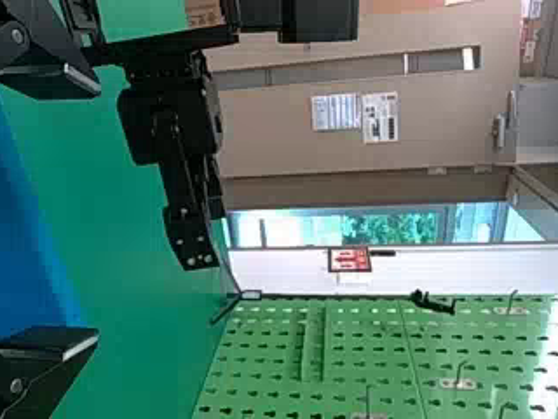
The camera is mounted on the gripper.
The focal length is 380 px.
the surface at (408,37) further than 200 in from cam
no
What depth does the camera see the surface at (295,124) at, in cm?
258.4
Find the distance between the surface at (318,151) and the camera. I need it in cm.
262.0
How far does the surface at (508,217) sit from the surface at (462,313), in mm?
2680
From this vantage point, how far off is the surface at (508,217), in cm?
326.0
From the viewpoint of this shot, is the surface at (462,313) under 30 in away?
no
